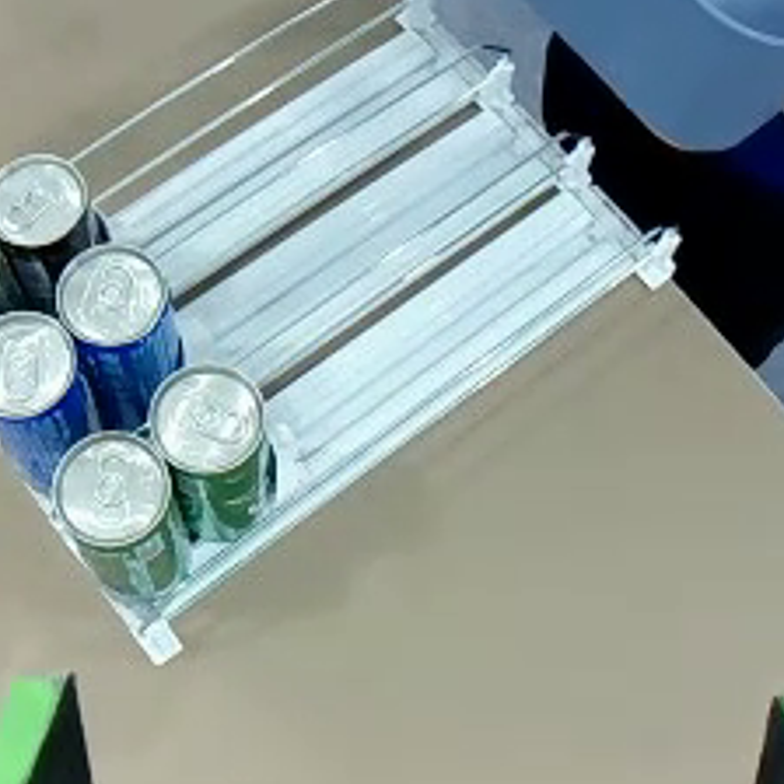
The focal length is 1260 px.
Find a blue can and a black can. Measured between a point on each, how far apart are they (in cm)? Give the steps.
Blue can: pixel (26, 383), depth ≈ 54.5 cm
Black can: pixel (40, 218), depth ≈ 59.3 cm
Offset across the image ≈ 8.0 cm
Depth offset = 59.3 - 54.5 = 4.8 cm
Straight-line distance = √(offset across the image² + depth offset²) = √(8.0² + 4.8²) = 9.3 cm
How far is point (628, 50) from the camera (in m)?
0.521
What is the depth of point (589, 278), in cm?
73.8
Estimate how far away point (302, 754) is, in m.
0.631
